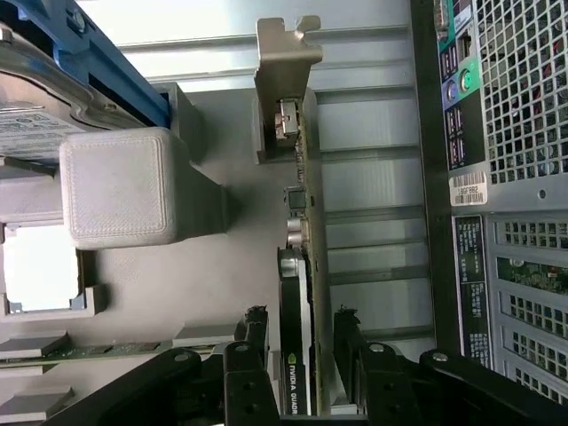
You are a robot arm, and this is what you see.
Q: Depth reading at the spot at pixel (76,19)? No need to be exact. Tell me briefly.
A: Depth: 10 cm.
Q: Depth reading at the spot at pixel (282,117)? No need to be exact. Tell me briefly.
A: Depth: 15 cm.
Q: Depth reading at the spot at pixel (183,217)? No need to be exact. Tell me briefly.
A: Depth: 9 cm.
